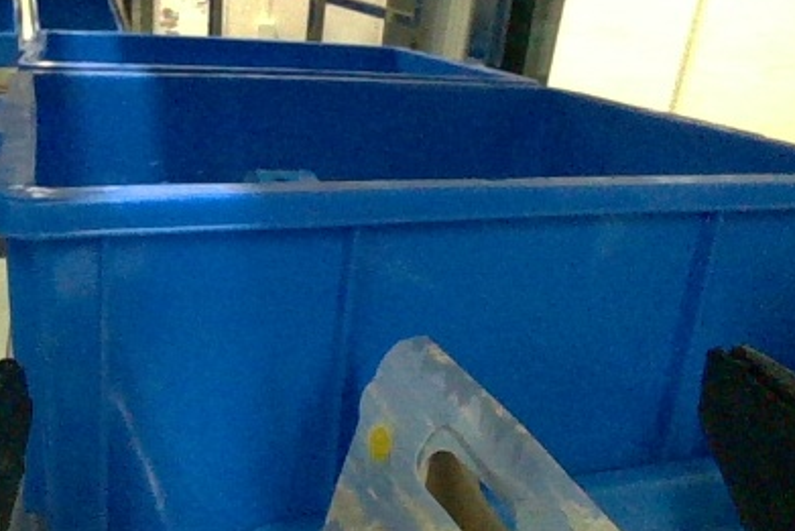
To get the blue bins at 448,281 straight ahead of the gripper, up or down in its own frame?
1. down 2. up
1.
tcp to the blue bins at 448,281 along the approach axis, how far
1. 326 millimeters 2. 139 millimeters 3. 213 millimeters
3.
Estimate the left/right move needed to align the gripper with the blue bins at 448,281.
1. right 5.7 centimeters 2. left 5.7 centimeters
1.
